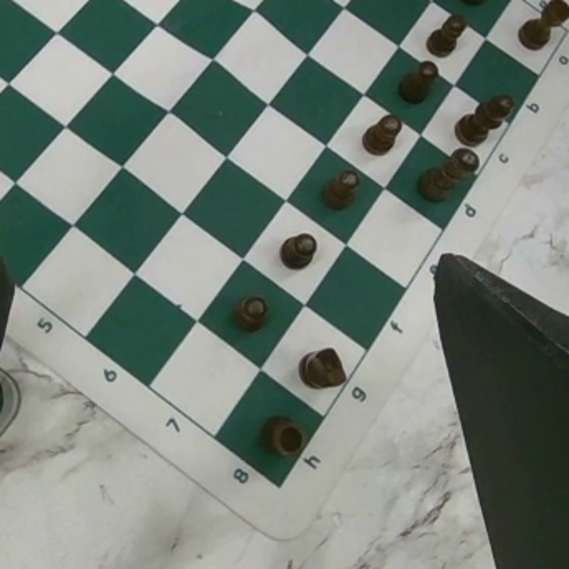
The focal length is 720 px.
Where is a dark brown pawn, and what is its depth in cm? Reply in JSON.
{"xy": [553, 19], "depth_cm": 38.0}
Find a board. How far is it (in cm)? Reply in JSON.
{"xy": [80, 101], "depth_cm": 36.2}
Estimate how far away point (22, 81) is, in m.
0.362
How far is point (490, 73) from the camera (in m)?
0.398
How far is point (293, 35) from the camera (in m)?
0.389
